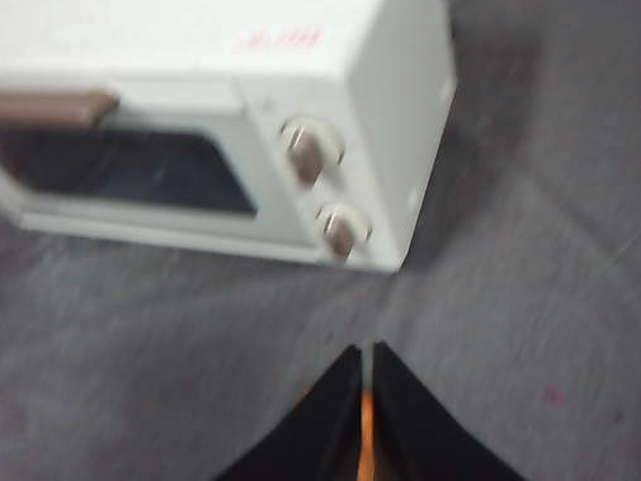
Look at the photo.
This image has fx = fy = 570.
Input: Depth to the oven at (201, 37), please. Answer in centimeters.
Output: Around 31.8 cm.
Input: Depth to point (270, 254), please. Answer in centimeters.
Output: Around 44.6 cm.
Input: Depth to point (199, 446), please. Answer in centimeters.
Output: Around 39.6 cm.
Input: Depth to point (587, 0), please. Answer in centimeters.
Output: Around 58.4 cm.
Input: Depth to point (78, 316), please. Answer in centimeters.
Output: Around 49.3 cm.
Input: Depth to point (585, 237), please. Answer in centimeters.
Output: Around 41.3 cm.
